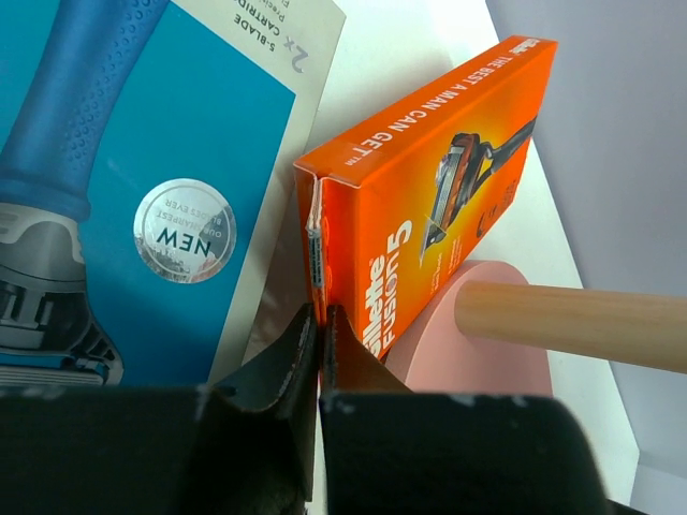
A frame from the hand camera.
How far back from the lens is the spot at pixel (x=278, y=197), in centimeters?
The depth is 13.4cm.
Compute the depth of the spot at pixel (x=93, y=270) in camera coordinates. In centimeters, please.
Maybe 9.9cm.
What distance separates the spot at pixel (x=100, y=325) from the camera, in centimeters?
Estimated at 10.0cm.
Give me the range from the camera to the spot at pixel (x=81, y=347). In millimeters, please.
It's about 98mm away.
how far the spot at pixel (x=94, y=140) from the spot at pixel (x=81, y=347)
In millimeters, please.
Just about 49mm.
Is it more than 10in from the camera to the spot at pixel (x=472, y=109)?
No.
